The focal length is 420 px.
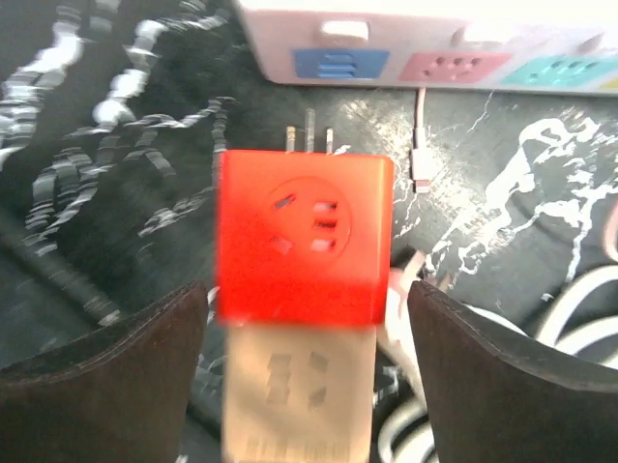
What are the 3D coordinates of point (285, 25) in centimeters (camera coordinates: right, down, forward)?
(-0.7, -6.1, 12.4)

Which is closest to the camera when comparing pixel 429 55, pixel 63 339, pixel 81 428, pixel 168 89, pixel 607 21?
pixel 81 428

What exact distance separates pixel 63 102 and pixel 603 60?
22.2cm

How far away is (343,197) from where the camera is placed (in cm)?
13.8

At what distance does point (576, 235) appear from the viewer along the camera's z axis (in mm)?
201

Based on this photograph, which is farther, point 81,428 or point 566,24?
point 566,24

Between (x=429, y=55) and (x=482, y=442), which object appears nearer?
(x=482, y=442)

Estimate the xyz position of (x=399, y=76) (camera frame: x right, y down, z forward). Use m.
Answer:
(0.037, -0.063, 0.171)

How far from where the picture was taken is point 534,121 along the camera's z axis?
0.633 ft

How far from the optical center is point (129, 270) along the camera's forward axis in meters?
0.21

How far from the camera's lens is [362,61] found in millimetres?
153

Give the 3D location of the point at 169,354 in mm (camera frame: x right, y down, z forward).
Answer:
(-36, 32, 109)

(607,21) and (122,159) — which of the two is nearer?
(607,21)

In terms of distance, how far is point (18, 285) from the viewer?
0.693 feet

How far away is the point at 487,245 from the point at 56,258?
0.21 meters

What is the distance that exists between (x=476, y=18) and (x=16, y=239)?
22.0cm

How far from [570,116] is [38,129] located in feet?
0.82

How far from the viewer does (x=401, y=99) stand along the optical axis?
0.19 m

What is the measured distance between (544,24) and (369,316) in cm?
10.1

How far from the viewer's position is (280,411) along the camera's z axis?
6.01 inches

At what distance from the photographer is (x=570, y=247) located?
201 mm

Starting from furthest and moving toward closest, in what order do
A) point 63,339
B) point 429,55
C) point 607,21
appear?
1. point 63,339
2. point 429,55
3. point 607,21

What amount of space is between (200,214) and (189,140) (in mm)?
35
